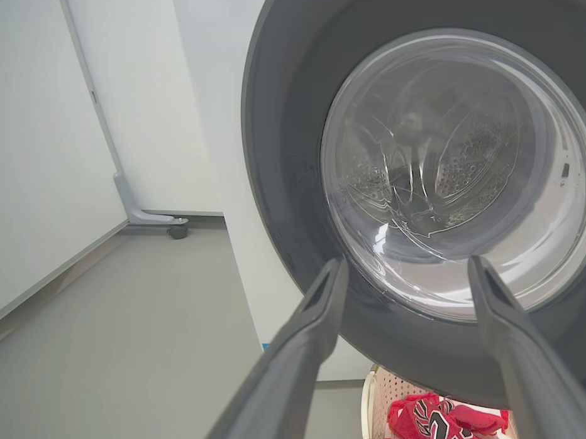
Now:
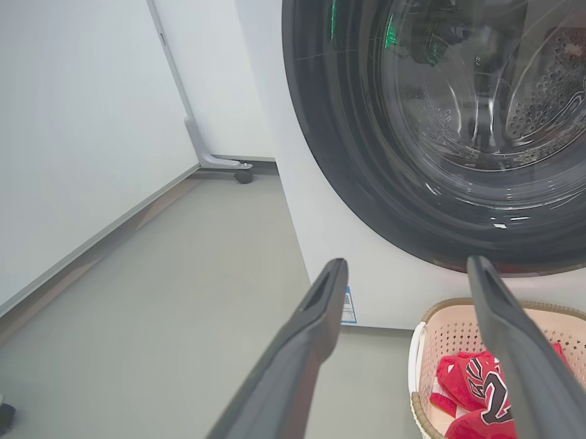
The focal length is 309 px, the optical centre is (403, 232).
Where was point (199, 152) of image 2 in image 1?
[127, 207]
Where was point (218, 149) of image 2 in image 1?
[149, 204]
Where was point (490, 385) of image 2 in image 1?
[434, 423]
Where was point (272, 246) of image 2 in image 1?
[213, 305]
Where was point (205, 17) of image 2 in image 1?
[143, 78]
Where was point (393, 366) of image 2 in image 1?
[345, 417]
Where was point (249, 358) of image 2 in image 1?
[195, 429]
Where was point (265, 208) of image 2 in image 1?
[203, 265]
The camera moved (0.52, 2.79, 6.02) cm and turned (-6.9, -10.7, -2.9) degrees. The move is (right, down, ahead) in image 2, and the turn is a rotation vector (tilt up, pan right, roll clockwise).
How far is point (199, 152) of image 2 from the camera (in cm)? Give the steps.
In image 1: (127, 207)
Lens distortion: too large to triangulate
Estimated depth: about 99.9 cm
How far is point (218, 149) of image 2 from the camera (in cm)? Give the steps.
In image 1: (149, 204)
Lens distortion: too large to triangulate
Estimated depth: about 101.4 cm
